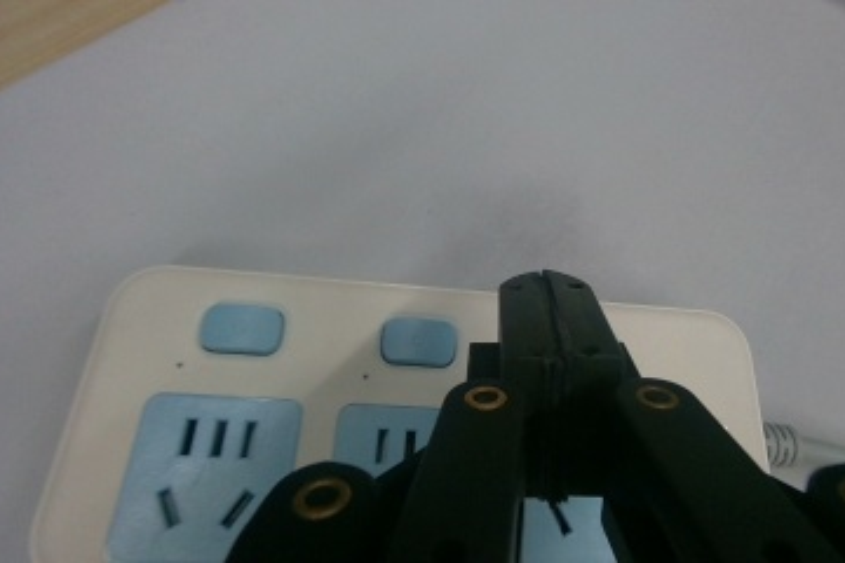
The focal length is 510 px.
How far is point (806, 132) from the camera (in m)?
0.22
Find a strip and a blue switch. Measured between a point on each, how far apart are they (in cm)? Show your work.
Strip: at (137, 341), depth ≈ 11.7 cm
Blue switch: at (418, 341), depth ≈ 12.6 cm
Gap across the image ≈ 6.4 cm
Depth gap = 12.6 − 11.7 = 0.9 cm
Total distance = √(gap across the image² + depth gap²) = √(6.4² + 0.9²) = 6.5 cm
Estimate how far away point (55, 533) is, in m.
0.10
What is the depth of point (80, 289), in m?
0.15
